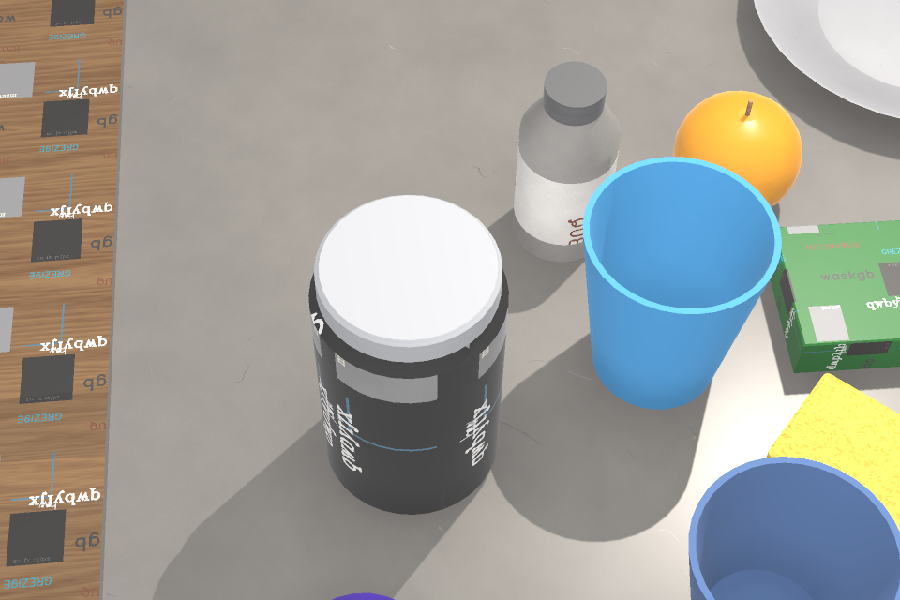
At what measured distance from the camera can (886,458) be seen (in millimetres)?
668

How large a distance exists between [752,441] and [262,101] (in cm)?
33.7

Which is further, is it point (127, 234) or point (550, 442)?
point (127, 234)

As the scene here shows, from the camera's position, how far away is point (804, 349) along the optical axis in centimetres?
72.1

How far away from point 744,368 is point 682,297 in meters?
0.048

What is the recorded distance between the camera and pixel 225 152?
0.819 meters

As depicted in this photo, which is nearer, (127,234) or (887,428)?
(887,428)

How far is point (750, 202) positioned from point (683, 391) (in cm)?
9.9

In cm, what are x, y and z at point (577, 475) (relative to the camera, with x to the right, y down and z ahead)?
(6.1, 8.4, 70.5)

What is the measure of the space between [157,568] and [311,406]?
10.9 cm

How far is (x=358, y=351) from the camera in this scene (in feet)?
1.936

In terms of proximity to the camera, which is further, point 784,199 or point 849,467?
point 784,199

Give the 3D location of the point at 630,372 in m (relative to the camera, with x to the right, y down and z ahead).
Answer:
(0.086, 0.035, 0.700)

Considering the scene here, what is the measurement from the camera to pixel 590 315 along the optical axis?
70.4cm

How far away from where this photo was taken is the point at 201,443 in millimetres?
713

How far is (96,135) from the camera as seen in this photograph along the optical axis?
63.83 inches

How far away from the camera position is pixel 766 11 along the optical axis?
33.76 inches
